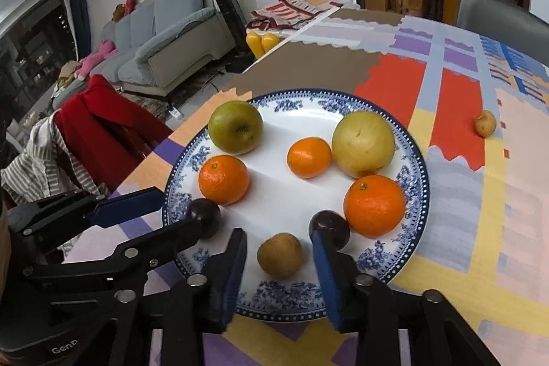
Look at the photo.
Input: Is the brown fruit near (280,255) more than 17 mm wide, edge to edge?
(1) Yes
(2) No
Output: 1
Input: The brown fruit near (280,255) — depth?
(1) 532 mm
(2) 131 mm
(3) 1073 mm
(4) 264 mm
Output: 2
